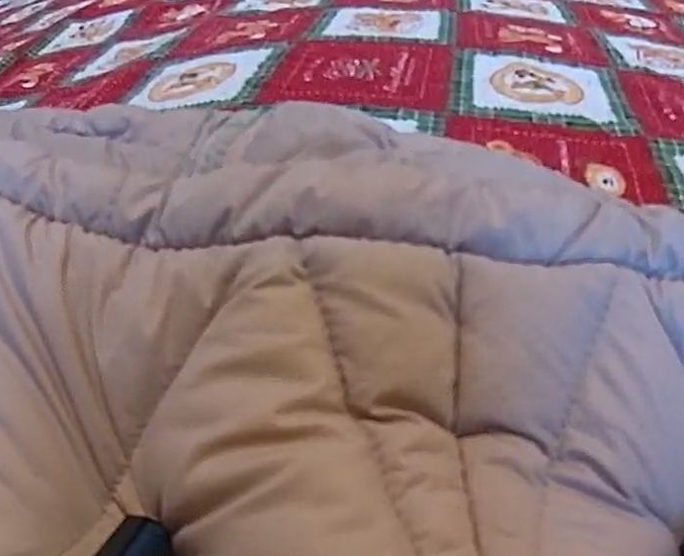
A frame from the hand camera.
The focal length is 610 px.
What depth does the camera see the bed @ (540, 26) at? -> 15.4 inches.
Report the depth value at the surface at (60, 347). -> 5.0 inches.
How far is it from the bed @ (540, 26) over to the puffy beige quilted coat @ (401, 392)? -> 14.7 inches.
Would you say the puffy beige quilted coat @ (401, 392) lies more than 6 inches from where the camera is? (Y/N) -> N.
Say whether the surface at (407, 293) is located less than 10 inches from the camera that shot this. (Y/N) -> Y.
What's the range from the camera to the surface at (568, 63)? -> 13.0 inches.
